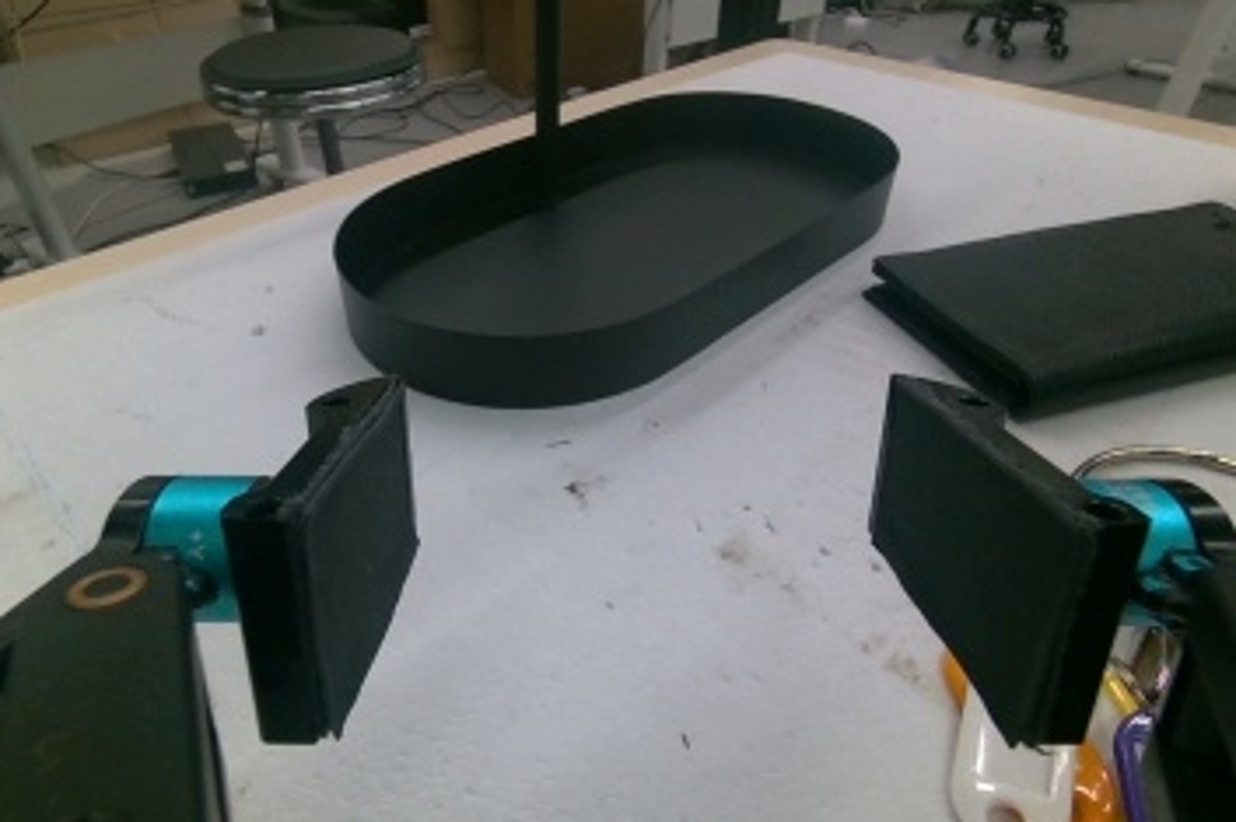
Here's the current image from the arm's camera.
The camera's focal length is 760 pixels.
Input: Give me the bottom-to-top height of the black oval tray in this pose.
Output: 0.030 m
